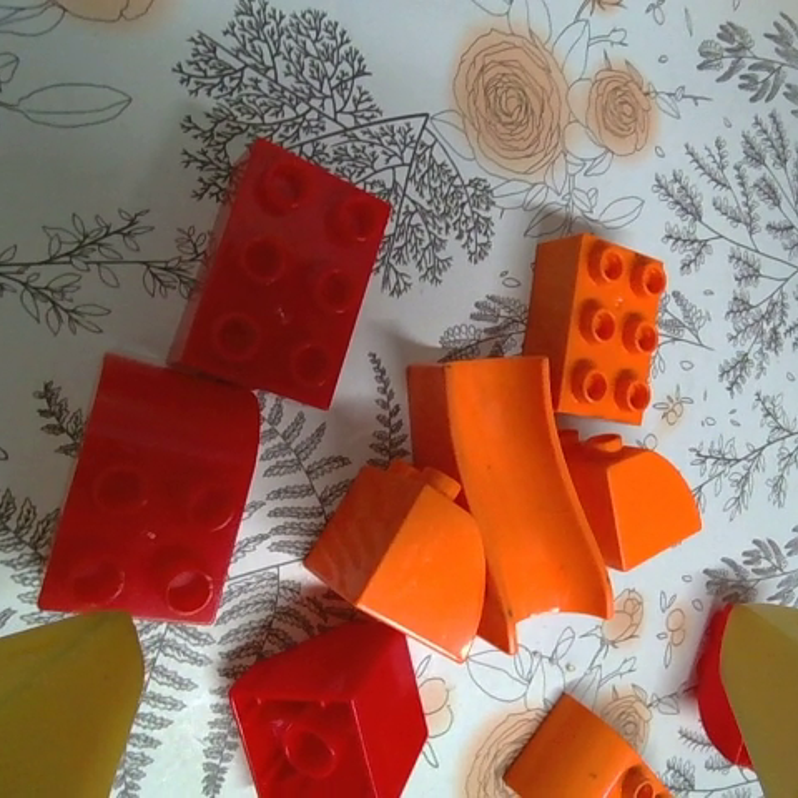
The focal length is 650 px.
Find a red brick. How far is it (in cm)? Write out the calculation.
Position in the image: (330, 715)
Endpoints: (242, 739), (420, 696)
Apparent span = √((420 - 242)² + (739 - 696)²) = 183 px
Physical span ≈ 4.2 cm
Distance from the camera = focal length · physical span / apparent span = 650 · 4.2 / 183 = 14.9 cm
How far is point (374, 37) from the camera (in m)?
0.159
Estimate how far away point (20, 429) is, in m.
0.126
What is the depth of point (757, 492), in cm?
24.3
